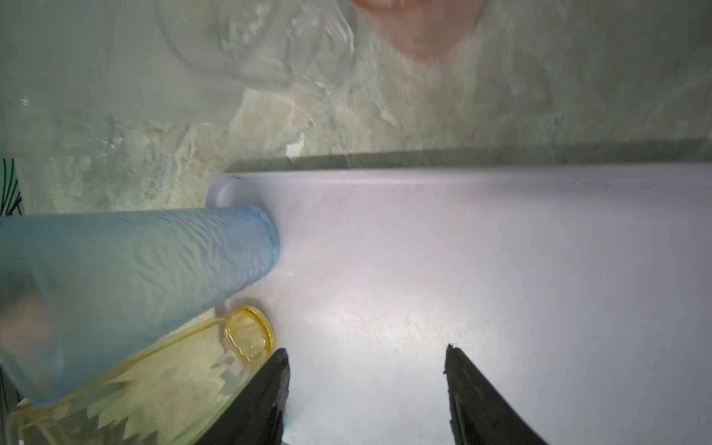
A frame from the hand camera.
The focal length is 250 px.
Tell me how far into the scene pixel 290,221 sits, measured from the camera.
0.223 m
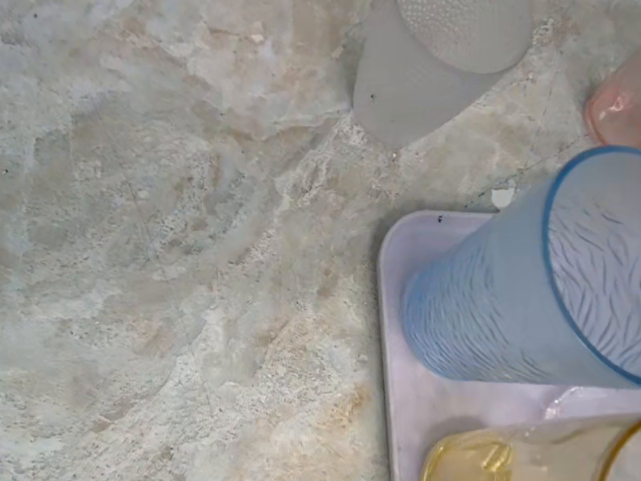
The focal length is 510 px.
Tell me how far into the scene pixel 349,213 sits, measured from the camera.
0.317 m
